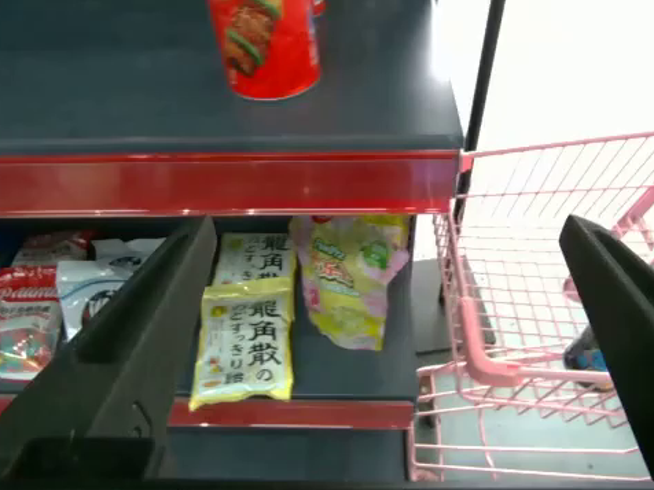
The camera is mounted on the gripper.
**Question:** depth from camera for the spot at (57, 142)
Answer in centimeters. No need to be exact.
**Answer:** 28 cm

**Question:** What distance separates the spot at (456, 444) from the camera? Answer in centimeters. No need to be exact.
**Answer:** 94 cm

**Question:** How much extra depth does the spot at (302, 383) have over the spot at (136, 416)? Answer in centimeters. No need to be exact.
**Answer:** 49 cm

**Question:** I want to know how far the spot at (175, 129) is from the camera. Answer in centimeters. No need to be exact.
**Answer:** 27 cm

**Question:** Relative to the camera, is the spot at (217, 74) nearer than the spot at (397, 146)?
**Answer:** no

**Question:** Next, the distance between the spot at (175, 129) and the spot at (217, 74). Answer in centimeters. No need to be exact.
**Answer:** 7 cm

